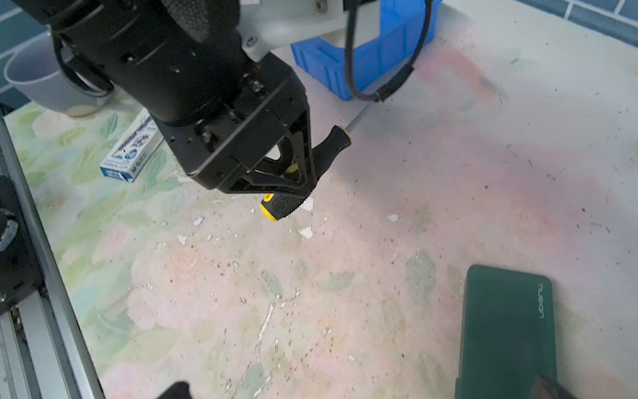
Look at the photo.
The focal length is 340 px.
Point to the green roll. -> Not in frame.
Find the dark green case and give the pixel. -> (508, 345)
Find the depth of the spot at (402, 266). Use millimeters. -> 329 millimetres.
